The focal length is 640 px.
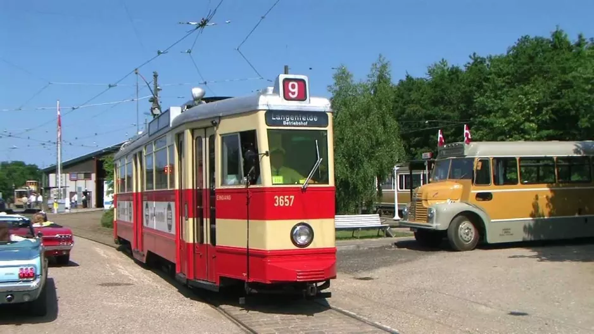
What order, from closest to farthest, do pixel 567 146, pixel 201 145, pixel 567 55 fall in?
pixel 201 145
pixel 567 146
pixel 567 55

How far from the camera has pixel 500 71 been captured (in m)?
43.7

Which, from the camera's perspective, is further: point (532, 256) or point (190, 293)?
point (532, 256)

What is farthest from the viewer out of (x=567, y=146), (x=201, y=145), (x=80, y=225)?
(x=80, y=225)

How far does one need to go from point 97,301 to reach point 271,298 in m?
2.91

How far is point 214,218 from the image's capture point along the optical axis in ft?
32.4

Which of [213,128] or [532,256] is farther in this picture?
[532,256]

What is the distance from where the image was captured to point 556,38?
47.5 meters

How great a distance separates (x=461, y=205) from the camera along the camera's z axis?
57.0 feet

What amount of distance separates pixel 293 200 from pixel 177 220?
2.81 meters

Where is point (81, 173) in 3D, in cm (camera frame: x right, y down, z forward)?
(-2198, 65, 6538)

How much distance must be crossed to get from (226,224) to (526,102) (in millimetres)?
27213

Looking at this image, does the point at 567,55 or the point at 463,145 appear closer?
the point at 463,145

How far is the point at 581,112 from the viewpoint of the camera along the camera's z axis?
28703 millimetres

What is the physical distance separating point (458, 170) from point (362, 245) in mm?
3486

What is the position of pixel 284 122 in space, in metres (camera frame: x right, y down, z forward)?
(-0.18, -0.64, 9.24)

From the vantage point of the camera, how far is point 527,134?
107 ft

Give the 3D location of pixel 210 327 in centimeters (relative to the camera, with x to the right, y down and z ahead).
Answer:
(-115, 214, 854)

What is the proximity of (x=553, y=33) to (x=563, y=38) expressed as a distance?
1063mm

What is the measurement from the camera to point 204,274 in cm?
1005

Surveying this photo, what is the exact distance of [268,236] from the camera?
890 centimetres

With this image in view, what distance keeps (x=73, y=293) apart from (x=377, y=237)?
38.1 feet

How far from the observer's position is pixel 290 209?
903cm
